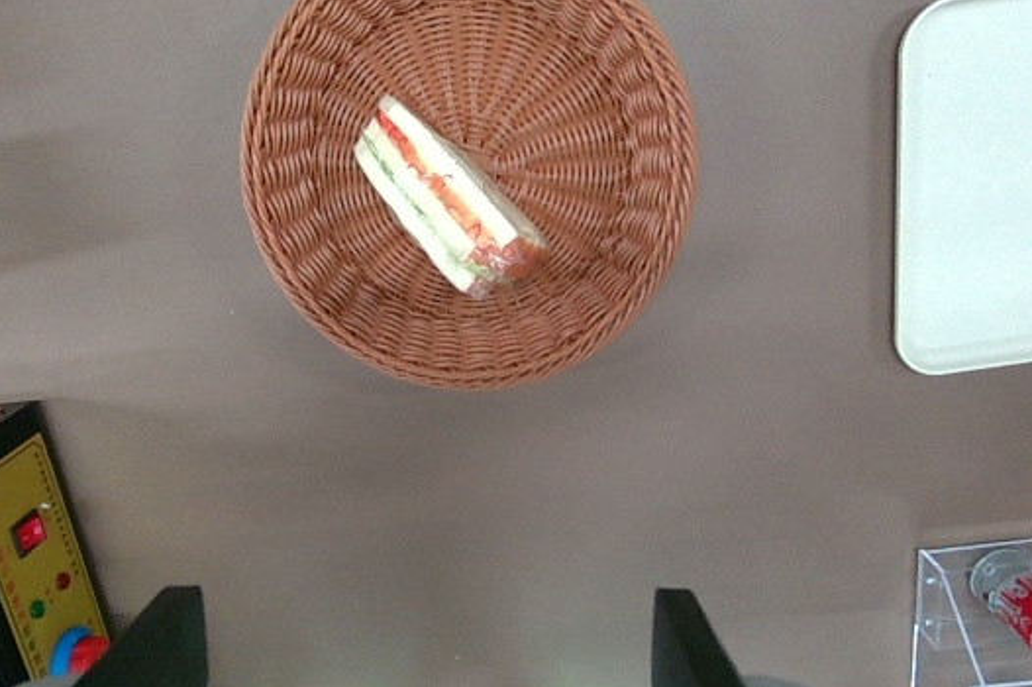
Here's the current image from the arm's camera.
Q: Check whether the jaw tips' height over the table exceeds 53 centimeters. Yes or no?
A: no
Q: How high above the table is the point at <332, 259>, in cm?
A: 2.1 centimeters
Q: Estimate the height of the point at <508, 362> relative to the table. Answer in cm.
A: 4.8 centimeters
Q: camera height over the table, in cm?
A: 55.6 centimeters
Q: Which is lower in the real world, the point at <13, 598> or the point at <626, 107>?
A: the point at <626, 107>
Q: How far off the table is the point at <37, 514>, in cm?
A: 5.1 centimeters
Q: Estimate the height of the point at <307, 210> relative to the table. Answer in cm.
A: 2.2 centimeters
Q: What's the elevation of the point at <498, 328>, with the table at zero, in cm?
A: 2.2 centimeters
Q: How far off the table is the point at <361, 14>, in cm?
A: 2.4 centimeters
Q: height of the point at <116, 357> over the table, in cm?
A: 0.0 centimeters
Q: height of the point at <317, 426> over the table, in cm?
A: 0.0 centimeters
